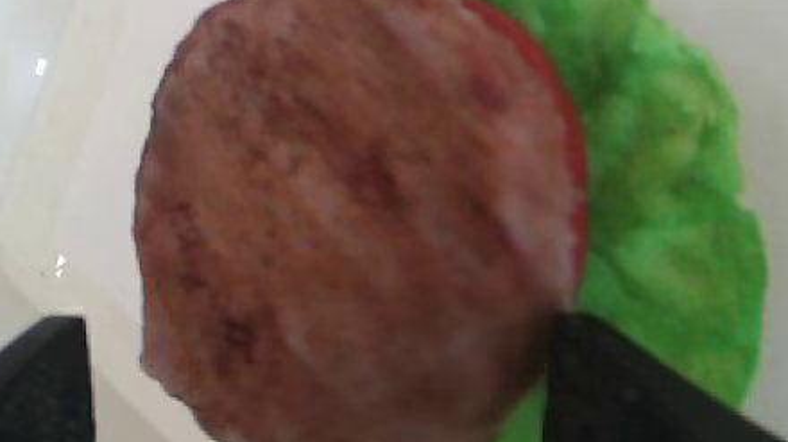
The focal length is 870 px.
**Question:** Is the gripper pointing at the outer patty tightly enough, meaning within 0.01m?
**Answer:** No

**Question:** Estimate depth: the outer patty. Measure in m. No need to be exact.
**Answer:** 0.12m

